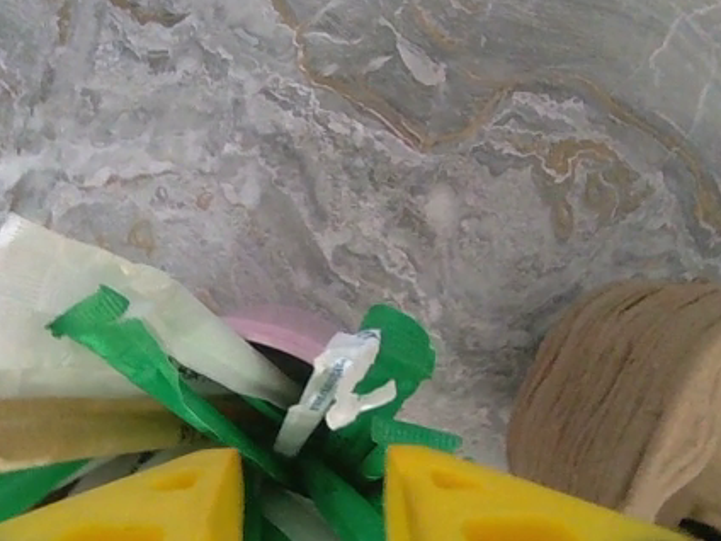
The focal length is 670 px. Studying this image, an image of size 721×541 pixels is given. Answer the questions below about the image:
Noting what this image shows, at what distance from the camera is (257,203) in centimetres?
31.2

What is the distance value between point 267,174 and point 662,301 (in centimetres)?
17.6

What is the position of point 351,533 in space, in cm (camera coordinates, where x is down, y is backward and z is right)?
(4.1, -10.6, -0.2)

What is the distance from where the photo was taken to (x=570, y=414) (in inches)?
8.90

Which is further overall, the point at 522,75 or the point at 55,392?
the point at 522,75

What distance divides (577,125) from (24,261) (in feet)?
0.91

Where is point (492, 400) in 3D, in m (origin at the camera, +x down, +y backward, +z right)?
(0.059, -0.315, 0.059)

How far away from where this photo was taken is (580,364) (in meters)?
0.24

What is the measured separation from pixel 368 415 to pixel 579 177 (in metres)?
0.24

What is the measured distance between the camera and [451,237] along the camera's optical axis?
1.037 ft

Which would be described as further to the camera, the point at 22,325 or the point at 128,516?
the point at 22,325

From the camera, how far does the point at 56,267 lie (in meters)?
0.10

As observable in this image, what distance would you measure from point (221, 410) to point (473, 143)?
20.4cm

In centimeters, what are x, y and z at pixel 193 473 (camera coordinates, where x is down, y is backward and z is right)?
(2.5, -8.1, -2.0)

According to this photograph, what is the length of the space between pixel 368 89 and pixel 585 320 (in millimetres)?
145

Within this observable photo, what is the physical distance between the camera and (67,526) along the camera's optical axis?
6.8cm

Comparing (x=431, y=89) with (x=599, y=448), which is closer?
(x=599, y=448)

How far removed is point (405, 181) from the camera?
1.036ft

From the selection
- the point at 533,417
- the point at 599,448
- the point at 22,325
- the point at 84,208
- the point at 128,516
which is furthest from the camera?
the point at 84,208

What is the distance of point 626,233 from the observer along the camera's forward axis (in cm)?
32.0

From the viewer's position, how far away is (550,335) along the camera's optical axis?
0.27 metres

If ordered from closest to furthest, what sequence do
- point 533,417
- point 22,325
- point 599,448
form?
point 22,325 → point 599,448 → point 533,417

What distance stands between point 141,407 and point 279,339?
0.04 meters
